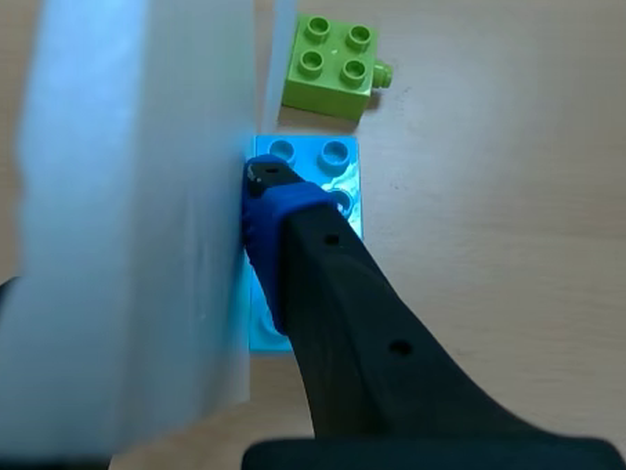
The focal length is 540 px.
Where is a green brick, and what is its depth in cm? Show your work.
Pixel: (335, 68)
Edge pixels: (330, 115), (350, 23)
Size in pixels = sqrt((350 - 330)**2 + (115 - 23)**2) = 94 px
Real size ~ 3.6 cm
Depth = focal length * real size / size in pixels = 540 * 3.6 / 94 = 20.7 cm
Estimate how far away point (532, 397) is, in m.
0.184
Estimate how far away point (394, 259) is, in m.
0.198
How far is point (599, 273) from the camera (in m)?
0.203
